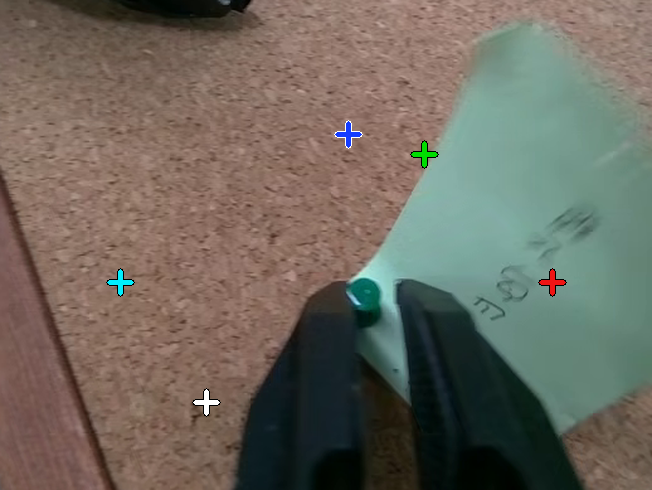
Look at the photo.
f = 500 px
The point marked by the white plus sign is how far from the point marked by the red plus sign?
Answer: 6.9 cm
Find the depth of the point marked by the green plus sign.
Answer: 12.7 cm
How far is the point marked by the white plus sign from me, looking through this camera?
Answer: 9.9 cm
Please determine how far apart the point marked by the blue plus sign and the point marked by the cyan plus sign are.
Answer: 6.6 cm
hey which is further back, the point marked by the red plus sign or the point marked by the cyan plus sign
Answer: the point marked by the cyan plus sign
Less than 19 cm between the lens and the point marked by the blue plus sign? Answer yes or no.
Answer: yes
